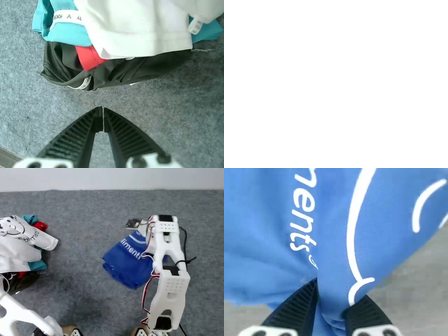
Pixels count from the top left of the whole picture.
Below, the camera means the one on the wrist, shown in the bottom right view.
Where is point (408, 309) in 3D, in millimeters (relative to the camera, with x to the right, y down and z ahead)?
(70, 58, 160)

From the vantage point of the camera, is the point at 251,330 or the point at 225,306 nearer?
the point at 251,330

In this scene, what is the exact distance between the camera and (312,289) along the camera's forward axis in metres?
0.109

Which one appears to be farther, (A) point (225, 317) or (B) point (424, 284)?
(A) point (225, 317)

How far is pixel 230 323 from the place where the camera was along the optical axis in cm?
17.9

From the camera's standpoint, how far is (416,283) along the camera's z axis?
0.146 m

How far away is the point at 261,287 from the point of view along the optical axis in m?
0.147

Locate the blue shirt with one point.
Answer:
(329, 221)

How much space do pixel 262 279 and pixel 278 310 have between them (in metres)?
0.068

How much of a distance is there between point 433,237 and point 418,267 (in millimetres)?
28

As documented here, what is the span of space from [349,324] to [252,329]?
0.046 m

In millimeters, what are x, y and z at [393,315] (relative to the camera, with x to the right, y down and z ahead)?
(56, 66, 165)

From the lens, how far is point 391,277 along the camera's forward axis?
144mm

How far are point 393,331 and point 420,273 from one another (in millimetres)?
82

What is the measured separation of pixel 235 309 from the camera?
0.170m

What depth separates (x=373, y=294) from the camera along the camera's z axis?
0.154m

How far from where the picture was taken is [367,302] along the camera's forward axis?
9.7 centimetres

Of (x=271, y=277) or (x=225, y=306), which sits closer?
(x=271, y=277)
